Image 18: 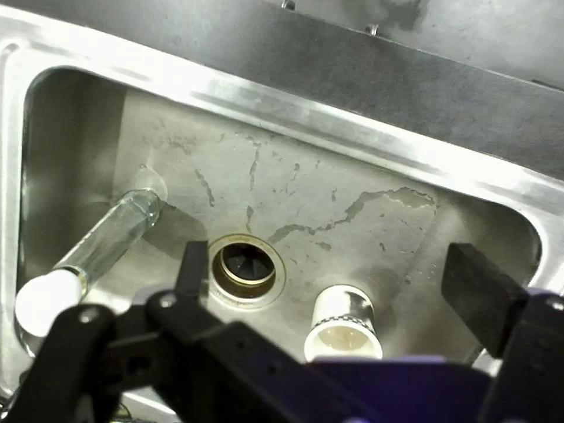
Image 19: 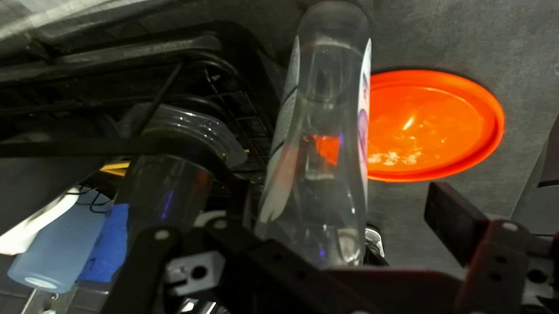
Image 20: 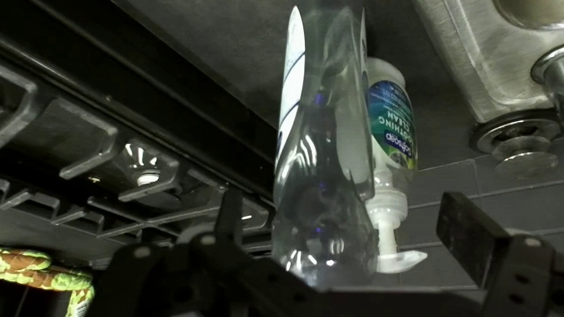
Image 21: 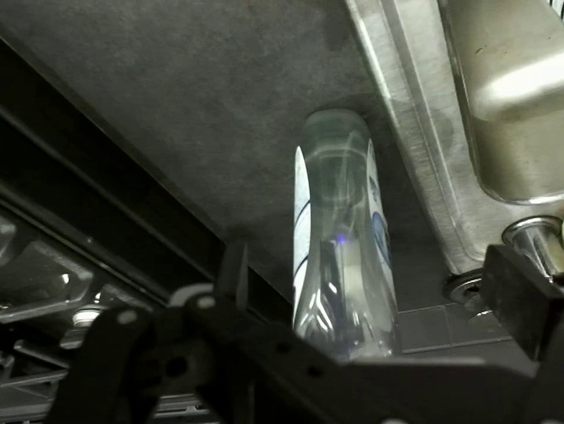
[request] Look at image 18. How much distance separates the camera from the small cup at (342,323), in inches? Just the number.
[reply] 19.0
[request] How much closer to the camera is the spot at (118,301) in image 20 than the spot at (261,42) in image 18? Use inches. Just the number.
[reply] 9.9
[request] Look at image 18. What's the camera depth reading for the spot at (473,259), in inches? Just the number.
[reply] 5.8
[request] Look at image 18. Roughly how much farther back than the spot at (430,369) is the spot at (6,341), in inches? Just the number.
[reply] 15.4
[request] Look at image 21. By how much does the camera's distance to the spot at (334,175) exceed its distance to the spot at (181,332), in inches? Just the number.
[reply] 5.5
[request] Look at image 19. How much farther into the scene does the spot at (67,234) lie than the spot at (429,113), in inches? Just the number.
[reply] 4.5
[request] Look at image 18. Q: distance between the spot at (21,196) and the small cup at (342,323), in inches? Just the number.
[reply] 14.2
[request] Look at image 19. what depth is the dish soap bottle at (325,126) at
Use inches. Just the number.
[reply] 6.5
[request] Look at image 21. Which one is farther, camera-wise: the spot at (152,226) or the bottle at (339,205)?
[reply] spot at (152,226)
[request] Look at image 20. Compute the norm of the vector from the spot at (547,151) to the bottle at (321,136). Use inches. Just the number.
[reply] 11.0
